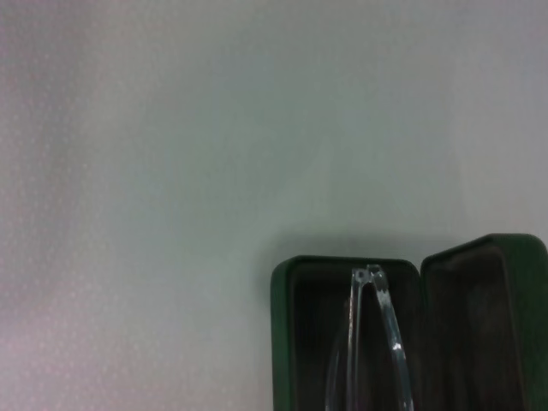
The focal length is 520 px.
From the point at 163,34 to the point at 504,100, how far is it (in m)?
0.18

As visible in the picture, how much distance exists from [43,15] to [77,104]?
0.130 ft

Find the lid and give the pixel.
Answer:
[489, 325]

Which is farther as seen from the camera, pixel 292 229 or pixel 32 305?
pixel 292 229

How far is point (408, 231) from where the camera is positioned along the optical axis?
9.37 inches

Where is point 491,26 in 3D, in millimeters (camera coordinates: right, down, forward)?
(118, -100, 291)

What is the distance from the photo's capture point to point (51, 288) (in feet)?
0.61

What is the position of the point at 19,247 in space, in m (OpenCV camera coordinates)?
(-0.092, 0.014, 0.185)

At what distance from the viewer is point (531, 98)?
11.25 inches

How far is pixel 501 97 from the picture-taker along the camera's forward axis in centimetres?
27.9

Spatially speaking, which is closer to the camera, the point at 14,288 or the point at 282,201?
the point at 14,288

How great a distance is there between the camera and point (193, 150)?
0.21m

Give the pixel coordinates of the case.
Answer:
(281,343)

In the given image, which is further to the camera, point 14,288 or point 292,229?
point 292,229

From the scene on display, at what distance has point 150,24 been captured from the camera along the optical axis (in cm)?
22.5

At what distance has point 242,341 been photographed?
0.20 metres

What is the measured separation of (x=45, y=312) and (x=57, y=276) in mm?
13

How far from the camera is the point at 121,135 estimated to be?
20.7 cm

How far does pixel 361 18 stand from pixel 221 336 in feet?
0.56
